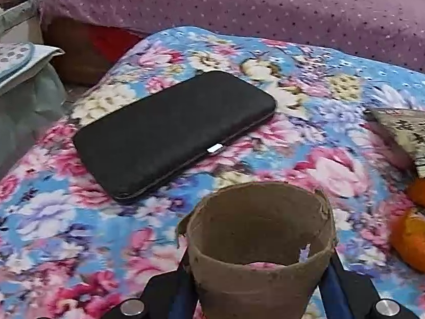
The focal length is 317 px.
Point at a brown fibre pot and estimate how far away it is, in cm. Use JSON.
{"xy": [259, 250], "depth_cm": 12.4}
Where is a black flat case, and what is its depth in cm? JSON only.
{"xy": [177, 135], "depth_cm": 21.2}
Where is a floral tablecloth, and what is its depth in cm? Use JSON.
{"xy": [29, 255], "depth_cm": 13.9}
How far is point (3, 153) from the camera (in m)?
0.443
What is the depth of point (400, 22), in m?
0.781
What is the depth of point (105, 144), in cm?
19.7
